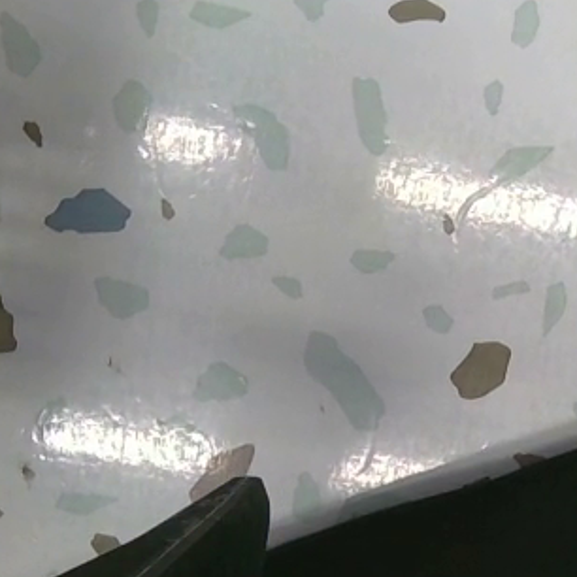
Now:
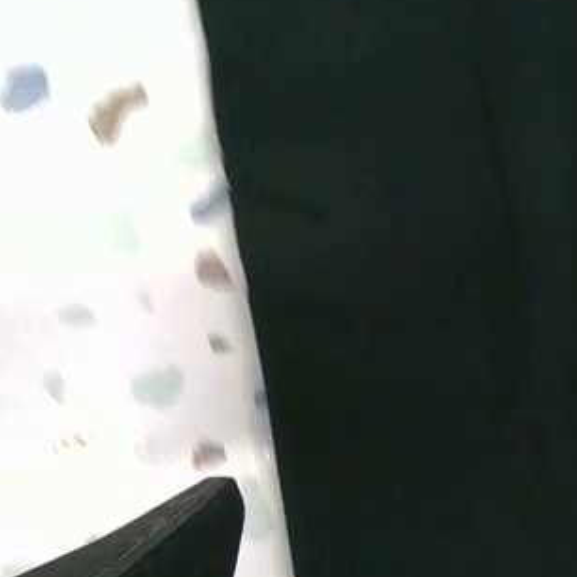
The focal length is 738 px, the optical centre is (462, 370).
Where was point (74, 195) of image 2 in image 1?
out of view
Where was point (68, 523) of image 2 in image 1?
out of view
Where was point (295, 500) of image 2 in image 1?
out of view
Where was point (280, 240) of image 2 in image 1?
out of view
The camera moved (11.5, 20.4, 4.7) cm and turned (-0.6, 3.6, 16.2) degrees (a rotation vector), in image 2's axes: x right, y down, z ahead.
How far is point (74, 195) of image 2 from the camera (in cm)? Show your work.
In image 1: out of view, so can't triangulate
Depth by eye ≈ 20.0 cm
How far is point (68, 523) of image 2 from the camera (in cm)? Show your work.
In image 1: out of view, so can't triangulate
Depth by eye ≈ 21.5 cm
